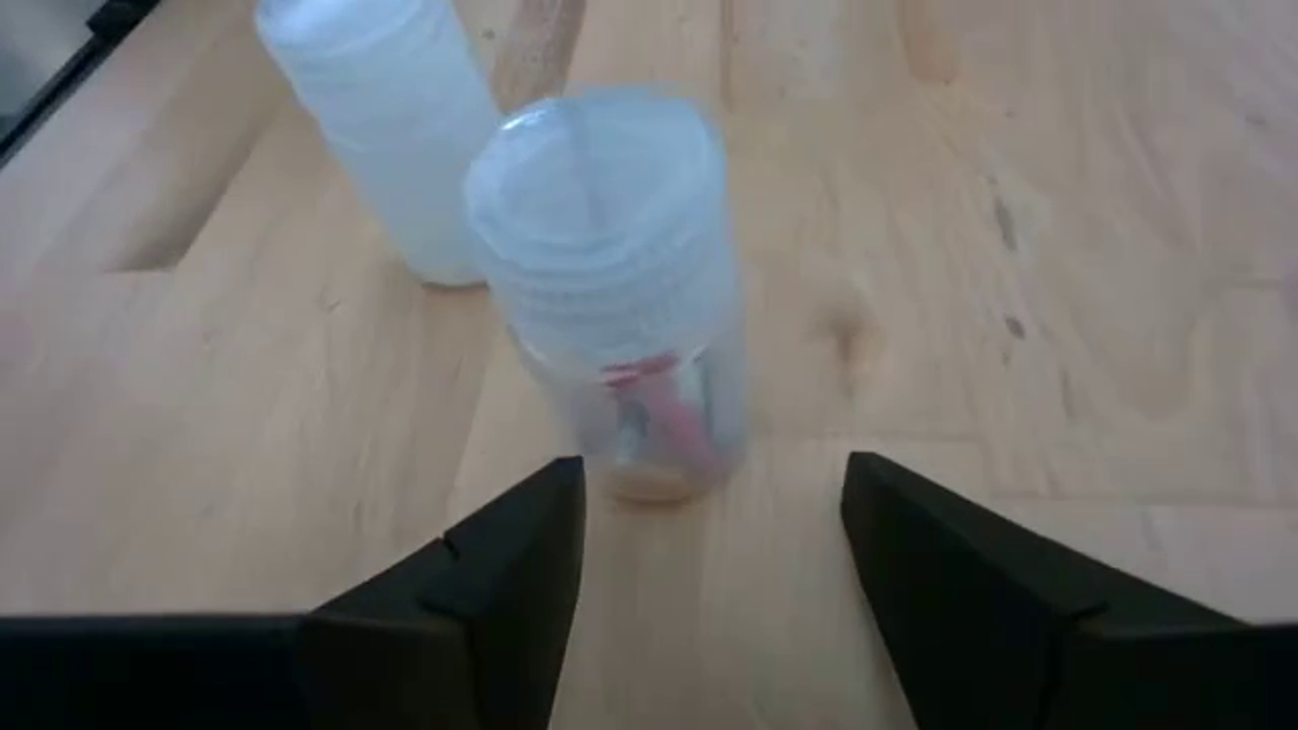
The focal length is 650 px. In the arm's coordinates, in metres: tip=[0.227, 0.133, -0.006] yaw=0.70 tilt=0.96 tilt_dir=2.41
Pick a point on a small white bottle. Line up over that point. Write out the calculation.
Small white bottle: pixel (376, 61)
Spot straight below the gripper: (716, 476)
Gap right in the image ≈ -0.049 m
Gap up in the image ≈ 0.057 m
Image right, in the arm's axes = (cos(yaw), sin(yaw)) = (cos(0.70), sin(0.70)) = (0.765, 0.644)
Image up, in the arm's axes = (-sin(yaw), cos(yaw)) = (-0.644, 0.765)
Move = gap right × image right + gap up × image up = -0.049 × (0.765, 0.644) + 0.057 × (-0.644, 0.765) = (-0.074, 0.012) m
New position = tip + move = (0.227, 0.133) + (-0.074, 0.012) = (0.153, 0.145) m
Length of the move = √((-0.074)² + 0.012²) = 0.075 m
Lined up to begin with (within 0.02 m)? 0.075 ≥ 0.02, so no
